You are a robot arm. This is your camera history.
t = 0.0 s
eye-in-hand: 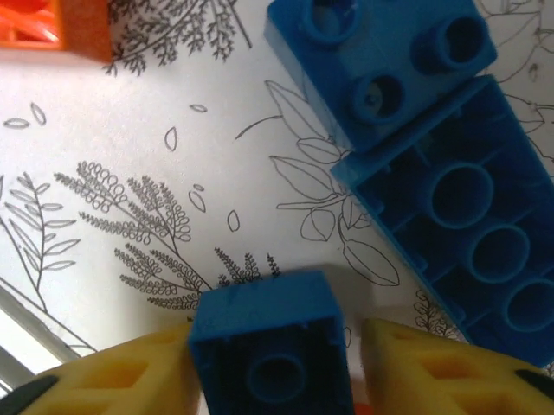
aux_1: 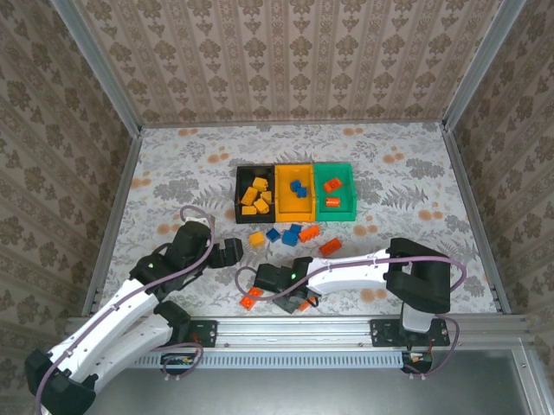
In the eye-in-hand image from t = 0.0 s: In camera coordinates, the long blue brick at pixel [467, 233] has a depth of seven centimetres.
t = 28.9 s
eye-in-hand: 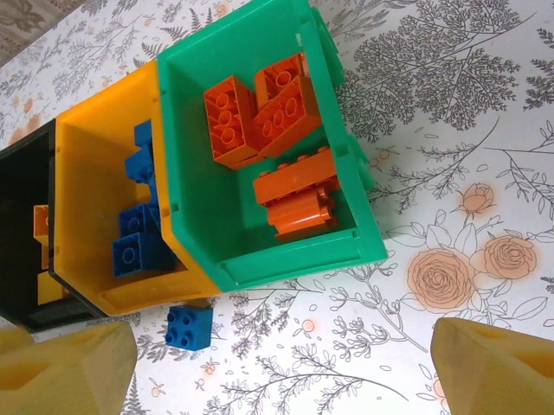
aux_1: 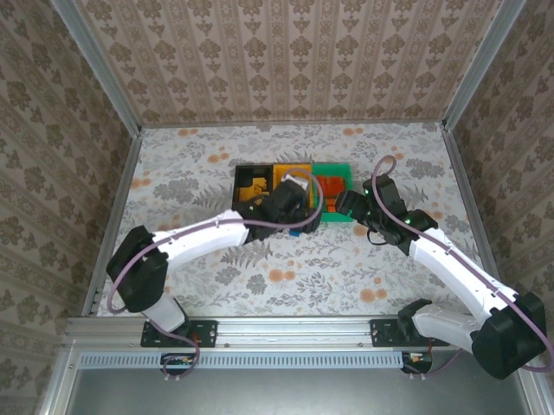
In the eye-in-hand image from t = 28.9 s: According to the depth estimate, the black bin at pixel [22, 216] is thirty-five centimetres from the camera.
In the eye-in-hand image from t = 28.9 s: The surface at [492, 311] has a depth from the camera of twenty centimetres.
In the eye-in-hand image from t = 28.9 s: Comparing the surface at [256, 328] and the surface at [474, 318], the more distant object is the surface at [256, 328].
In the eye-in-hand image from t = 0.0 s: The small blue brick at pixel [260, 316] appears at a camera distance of seven centimetres.
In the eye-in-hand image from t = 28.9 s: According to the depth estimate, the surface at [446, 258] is twenty-two centimetres from the camera.
